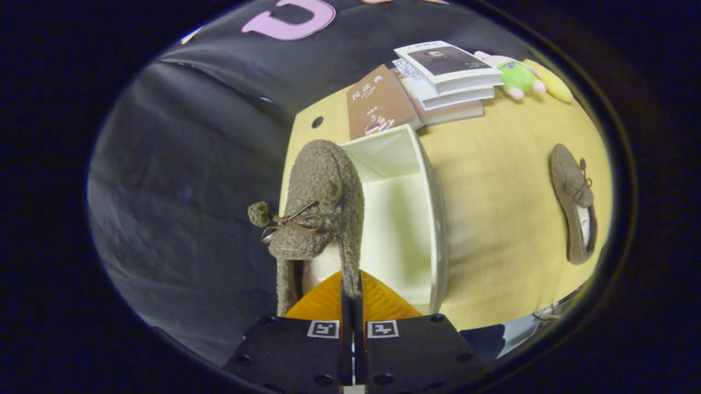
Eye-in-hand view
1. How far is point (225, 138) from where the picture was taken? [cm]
around 55.3 cm
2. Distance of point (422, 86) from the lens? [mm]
around 279 mm
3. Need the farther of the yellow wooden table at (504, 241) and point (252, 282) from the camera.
point (252, 282)
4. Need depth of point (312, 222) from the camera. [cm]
around 12.5 cm
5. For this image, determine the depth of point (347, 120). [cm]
around 49.0 cm
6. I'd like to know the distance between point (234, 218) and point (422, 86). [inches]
around 30.0 in
